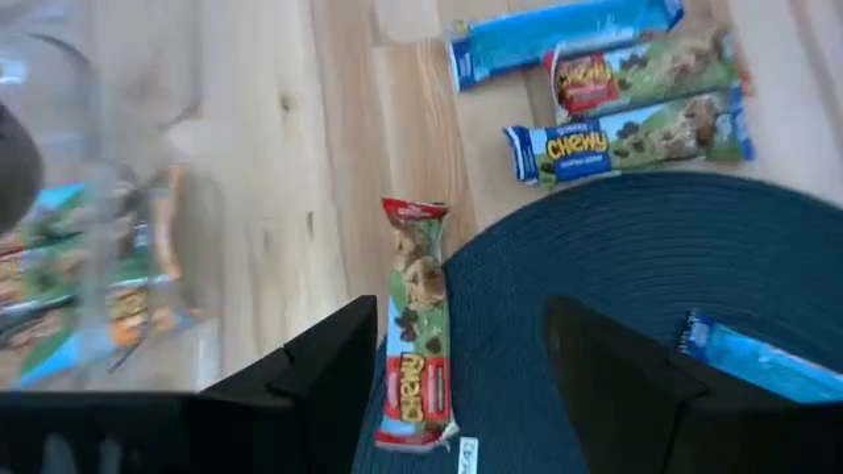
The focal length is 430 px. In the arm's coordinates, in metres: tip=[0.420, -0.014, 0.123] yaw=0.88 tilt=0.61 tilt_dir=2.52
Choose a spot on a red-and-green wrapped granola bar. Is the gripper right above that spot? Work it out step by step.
Red-and-green wrapped granola bar: pixel (420, 323)
Spot straight below the gripper: (455, 337)
Gap right in the picture: about -0.017 m
Gap up in the picture: about 0.007 m
Picture right, in the arm's axes = (cos(yaw), sin(yaw)) = (cos(0.88), sin(0.88)) = (0.637, 0.771)
Picture up, in the arm's axes = (-sin(yaw), cos(yaw)) = (-0.771, 0.637)
Move = gap right * picture right + gap up * picture up = -0.017 * (0.637, 0.771) + 0.007 * (-0.771, 0.637) = (-0.016, -0.009) m
Goal = tip + move = (0.420, -0.014) + (-0.016, -0.009) = (0.404, -0.023) m
Length of the move = sqrt((-0.016)^2 + (-0.009)^2) = 0.018 m
Lined up (within 0.02 m)? 0.018 < 0.02, so yes
